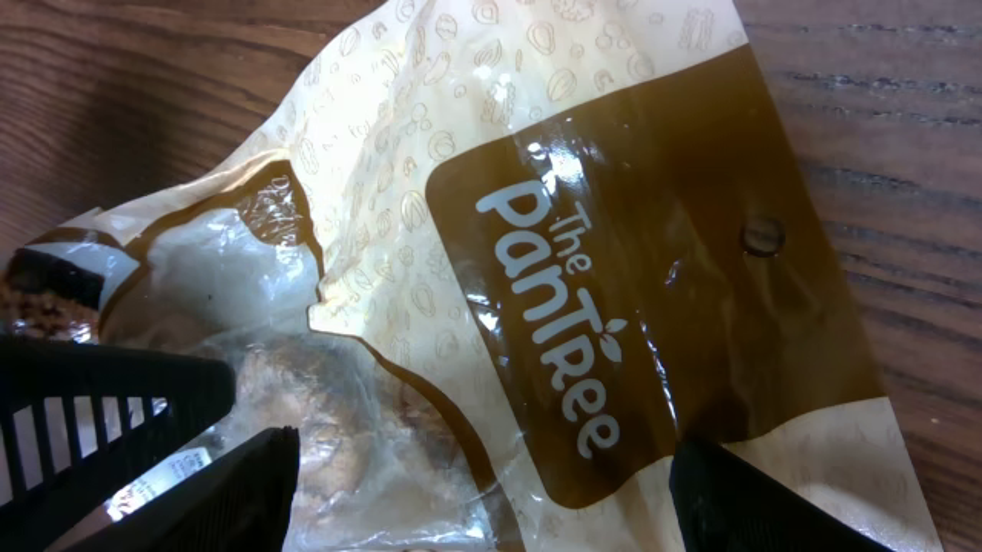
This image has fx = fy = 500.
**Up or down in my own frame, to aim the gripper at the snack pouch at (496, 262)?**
It's up in the gripper's frame.

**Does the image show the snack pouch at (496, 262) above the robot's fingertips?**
Yes.

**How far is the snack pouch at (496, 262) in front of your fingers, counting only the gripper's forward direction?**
0.8 in in the pointing direction.

